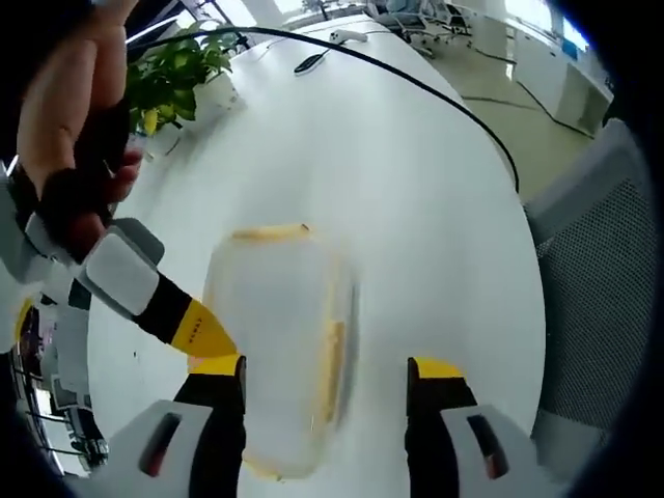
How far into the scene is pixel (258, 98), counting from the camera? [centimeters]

41.2 centimeters

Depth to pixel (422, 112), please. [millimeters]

245 millimeters

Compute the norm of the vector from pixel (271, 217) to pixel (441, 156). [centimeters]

21.6 centimeters

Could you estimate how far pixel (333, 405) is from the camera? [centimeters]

16.2 centimeters

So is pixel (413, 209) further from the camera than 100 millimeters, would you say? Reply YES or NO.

YES

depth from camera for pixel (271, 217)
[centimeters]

25.3 centimeters

